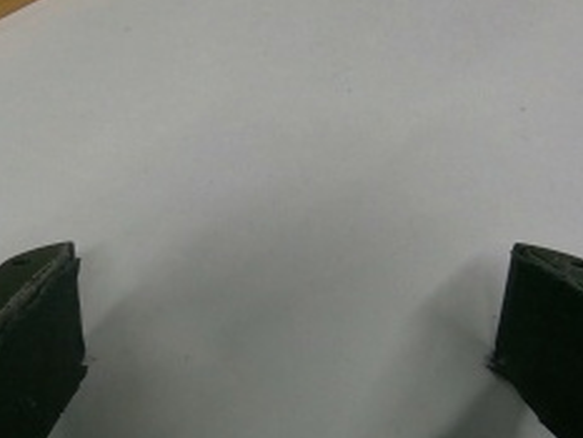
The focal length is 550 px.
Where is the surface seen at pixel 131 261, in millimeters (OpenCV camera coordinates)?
(-34, 9, 113)

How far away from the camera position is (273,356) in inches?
4.20

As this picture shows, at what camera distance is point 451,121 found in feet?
0.454

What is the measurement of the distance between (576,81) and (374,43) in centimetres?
5.3

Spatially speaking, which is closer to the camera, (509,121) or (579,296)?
(579,296)

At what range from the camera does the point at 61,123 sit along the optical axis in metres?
0.129

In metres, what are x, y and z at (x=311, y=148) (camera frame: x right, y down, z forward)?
(0.004, -0.017, 0.131)

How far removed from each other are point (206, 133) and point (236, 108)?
0.011m

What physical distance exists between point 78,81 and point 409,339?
101mm

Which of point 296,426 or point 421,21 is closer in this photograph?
point 296,426

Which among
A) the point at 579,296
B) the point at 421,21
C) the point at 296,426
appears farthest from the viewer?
the point at 421,21

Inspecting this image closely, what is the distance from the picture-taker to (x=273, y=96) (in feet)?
0.453

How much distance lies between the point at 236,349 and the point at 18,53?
0.319 feet

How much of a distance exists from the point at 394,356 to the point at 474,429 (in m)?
0.019

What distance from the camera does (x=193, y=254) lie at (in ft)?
0.379

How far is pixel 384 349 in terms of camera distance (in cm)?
10.9

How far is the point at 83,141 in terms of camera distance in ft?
0.416

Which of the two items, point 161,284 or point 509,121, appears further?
point 509,121

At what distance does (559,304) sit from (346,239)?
49mm

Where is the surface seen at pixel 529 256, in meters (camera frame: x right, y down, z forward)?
(0.036, 0.006, 0.085)

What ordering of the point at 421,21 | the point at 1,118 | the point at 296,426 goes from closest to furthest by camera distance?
the point at 296,426, the point at 1,118, the point at 421,21

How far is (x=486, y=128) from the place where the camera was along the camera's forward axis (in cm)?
13.8

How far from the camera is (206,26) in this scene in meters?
0.148
